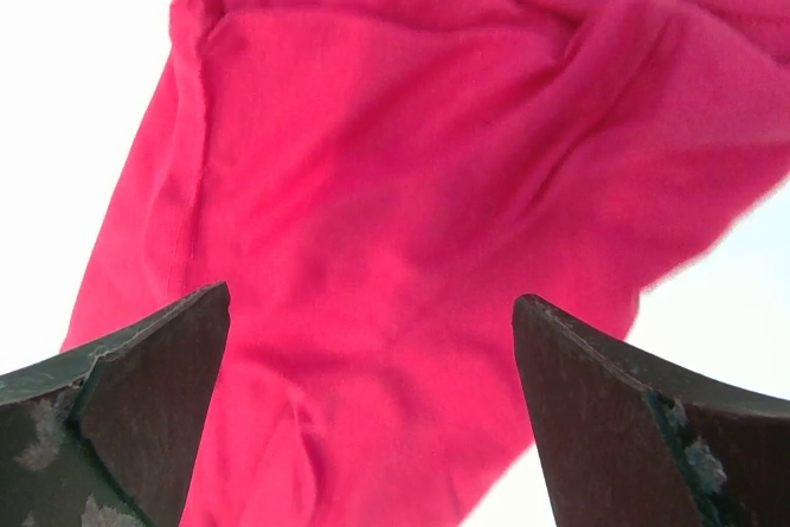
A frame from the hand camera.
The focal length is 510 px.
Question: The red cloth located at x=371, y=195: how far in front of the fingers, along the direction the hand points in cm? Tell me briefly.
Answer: 6.9 cm in the pointing direction.

